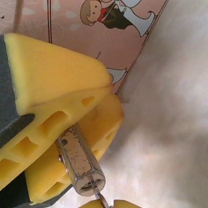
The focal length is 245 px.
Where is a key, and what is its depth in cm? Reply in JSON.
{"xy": [106, 206], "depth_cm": 8.4}
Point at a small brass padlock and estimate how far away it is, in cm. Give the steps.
Position in the image: (79, 156)
Edge pixels: (71, 183), (100, 168)
Span in the image = √((100 − 71)² + (183 − 168)²) = 33 px
Real span ≈ 1.2 cm
Depth = focal length × real span ÷ span in the image = 245 × 1.2 ÷ 33 = 8.9 cm
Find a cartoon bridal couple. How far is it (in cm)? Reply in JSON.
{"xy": [115, 4], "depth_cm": 12.0}
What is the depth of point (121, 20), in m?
0.13
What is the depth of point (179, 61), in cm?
11.2
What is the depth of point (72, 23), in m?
0.12
